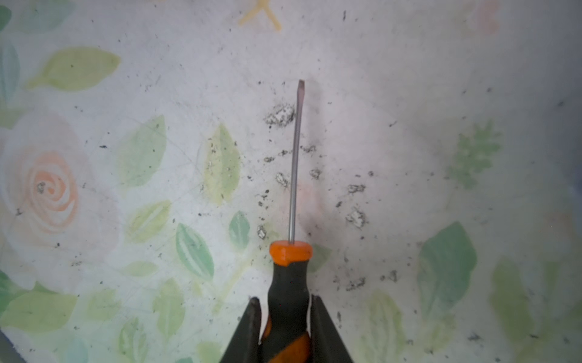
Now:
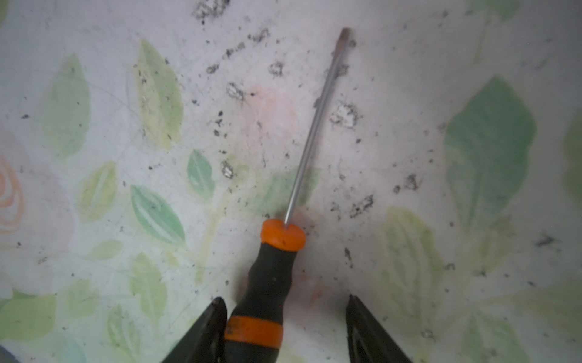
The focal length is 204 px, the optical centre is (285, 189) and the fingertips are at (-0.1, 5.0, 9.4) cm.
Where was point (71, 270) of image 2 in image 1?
[101, 279]
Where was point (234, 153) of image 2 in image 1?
[270, 221]
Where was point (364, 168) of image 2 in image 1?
[363, 257]
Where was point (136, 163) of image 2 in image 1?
[189, 207]
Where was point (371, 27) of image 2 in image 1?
[384, 166]
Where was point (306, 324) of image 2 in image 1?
out of view
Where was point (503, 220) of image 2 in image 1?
[449, 317]
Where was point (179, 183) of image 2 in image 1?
[220, 232]
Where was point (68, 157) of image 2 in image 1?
[131, 188]
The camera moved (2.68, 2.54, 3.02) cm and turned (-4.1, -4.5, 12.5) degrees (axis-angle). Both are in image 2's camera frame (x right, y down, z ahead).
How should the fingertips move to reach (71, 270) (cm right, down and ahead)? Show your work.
In image 1: (101, 279)
Lens distortion: small
Corrected for the turn = (101, 279) rotated by (4.1, 4.5, -12.5) degrees = (153, 290)
Disparity in x = 153 − 71 = 82 px
Pixels from centre = 153 − 285 = -132 px
Depth = (focal length × move right − pixels from centre × move ahead) ÷ disparity = (204 × 2.68 − (-132) × 3.02) ÷ 82 = (546.72 − (-398.64)) ÷ 82 = 945.36 ÷ 82 = 11.5 cm
Right of the camera ≈ -12.1 cm
Down from the camera ≈ 4.3 cm
From the fingertips = (right, down, depth) − fingertips = (-12.1, 4.3, 11.5) − (-0.1, 5.0, 9.4) = (-12.0, -0.7, 2.1) cm
Would closing now pinch that exact spot? no
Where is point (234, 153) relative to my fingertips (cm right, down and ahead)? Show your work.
In image 1: (270, 221)
Lens distortion: small
Corrected for the turn = (270, 221) rotated by (4.1, 4.5, -12.5) degrees = (292, 207)
Disparity in x = 292 − 234 = 58 px
Pixels from centre = 292 − 285 = 7 px
Depth = (focal length × move right − pixels from centre × move ahead) ÷ disparity = (204 × 2.68 − 7 × 3.02) ÷ 58 = (546.72 − 21.14) ÷ 58 = 525.58 ÷ 58 = 9.1 cm
Right of the camera = (x − centre x) × depth ÷ focal length = (234 − 285) × 9.1 ÷ 204 = -2.3 cm
Down from the camera = (y − centre y) × depth ÷ focal length = (153 − 189) × 9.1 ÷ 204 = -1.6 cm
From the fingertips = (right, down, depth) − fingertips = (-2.3, -1.6, 9.1) − (-0.1, 5.0, 9.4) = (-2.2, -6.6, -0.3) cm
Would closing now pinch that exact spot? no
